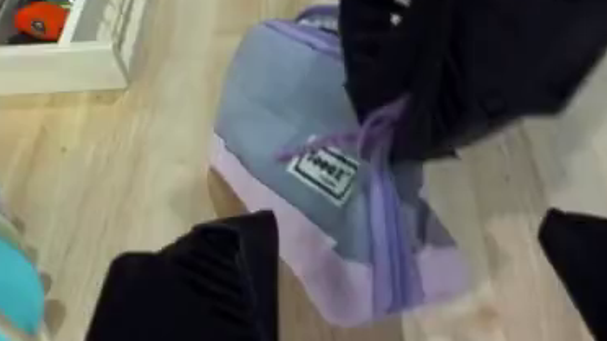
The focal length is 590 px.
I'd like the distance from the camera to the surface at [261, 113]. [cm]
Approximately 30.9 cm.

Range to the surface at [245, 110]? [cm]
Looks like 32.4 cm.

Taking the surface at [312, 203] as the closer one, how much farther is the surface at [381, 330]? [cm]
About 7.3 cm further away.

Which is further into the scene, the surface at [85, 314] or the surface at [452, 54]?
Farther: the surface at [85, 314]

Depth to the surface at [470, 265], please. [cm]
It's about 35.5 cm away.

